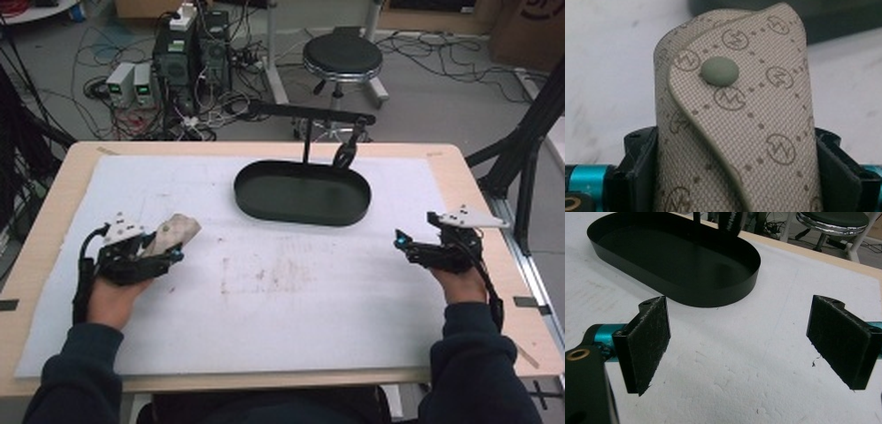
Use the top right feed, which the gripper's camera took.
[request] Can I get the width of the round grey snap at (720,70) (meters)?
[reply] Approx. 0.012 meters
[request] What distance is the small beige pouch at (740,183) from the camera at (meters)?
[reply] Approx. 0.079 meters
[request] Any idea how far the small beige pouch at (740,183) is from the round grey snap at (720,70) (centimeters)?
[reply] Approx. 3.5 centimeters
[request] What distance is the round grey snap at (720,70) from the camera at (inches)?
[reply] Approx. 3.6 inches
